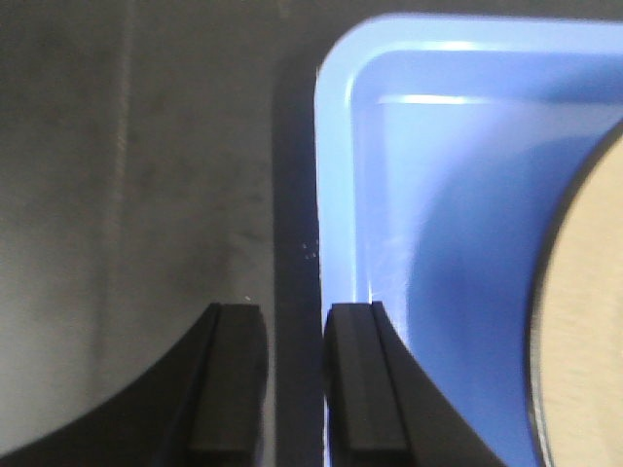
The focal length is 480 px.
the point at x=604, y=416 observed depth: 16.2 cm
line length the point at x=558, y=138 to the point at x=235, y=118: 15.3 cm
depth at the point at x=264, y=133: 21.4 cm
